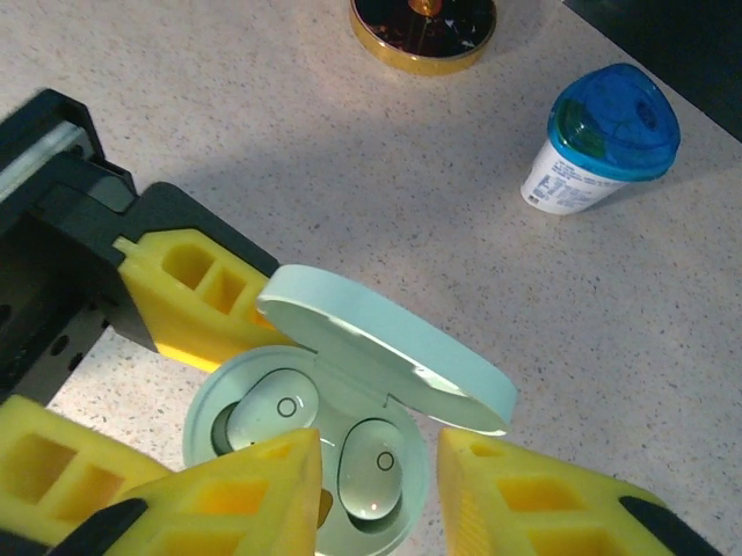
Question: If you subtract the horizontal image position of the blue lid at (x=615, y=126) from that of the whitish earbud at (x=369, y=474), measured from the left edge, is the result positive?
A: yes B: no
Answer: B: no

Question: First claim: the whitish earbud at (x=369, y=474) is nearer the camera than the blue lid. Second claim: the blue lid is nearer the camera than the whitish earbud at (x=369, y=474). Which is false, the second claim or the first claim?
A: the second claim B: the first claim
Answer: A: the second claim

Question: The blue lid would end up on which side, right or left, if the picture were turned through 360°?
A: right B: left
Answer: A: right

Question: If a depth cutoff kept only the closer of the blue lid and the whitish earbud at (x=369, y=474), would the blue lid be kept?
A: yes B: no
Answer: B: no

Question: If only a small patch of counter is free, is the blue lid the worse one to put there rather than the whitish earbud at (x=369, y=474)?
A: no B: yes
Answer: B: yes

